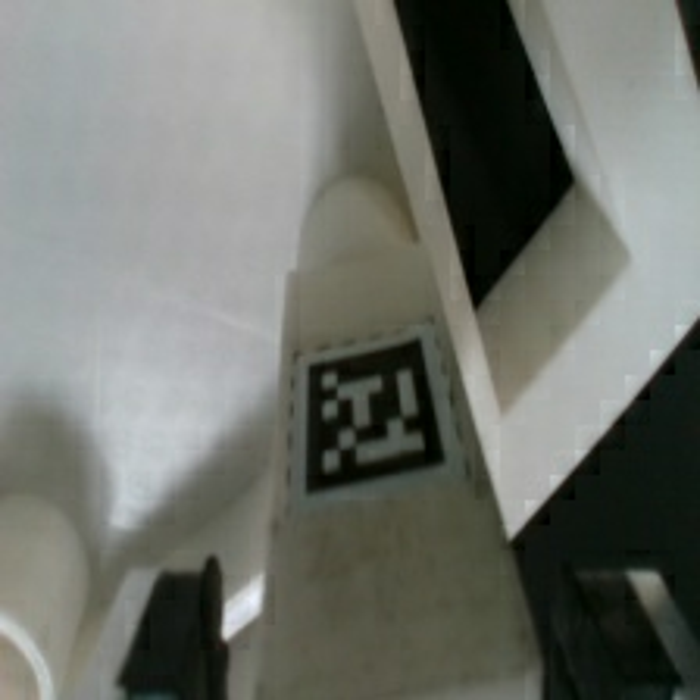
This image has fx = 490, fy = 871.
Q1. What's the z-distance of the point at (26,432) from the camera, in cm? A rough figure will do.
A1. Looks like 14 centimetres.

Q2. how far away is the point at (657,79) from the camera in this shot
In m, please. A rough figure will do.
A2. 0.10 metres or so.

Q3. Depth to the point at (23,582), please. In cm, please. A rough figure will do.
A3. I'd estimate 14 centimetres.

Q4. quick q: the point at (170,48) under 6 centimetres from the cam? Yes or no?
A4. no

